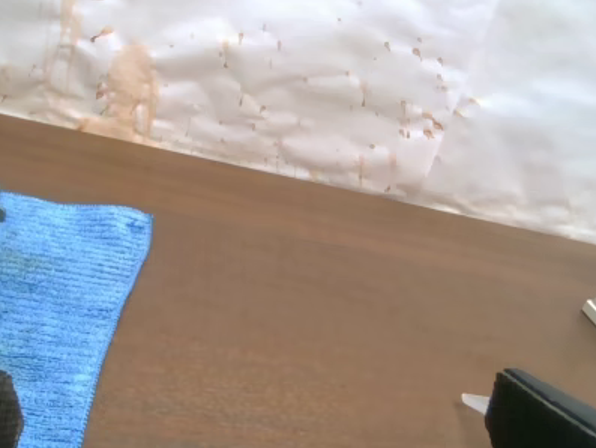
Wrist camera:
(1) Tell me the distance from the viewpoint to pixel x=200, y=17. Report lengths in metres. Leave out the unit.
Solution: 0.528
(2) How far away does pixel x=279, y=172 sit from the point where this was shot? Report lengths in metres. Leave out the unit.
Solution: 0.620
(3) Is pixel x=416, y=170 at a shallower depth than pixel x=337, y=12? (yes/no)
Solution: No.
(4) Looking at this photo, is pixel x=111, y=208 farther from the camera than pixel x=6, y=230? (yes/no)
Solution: Yes.
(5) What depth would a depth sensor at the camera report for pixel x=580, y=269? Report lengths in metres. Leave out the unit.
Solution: 0.632
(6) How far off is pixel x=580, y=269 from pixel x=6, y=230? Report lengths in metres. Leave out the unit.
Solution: 0.633
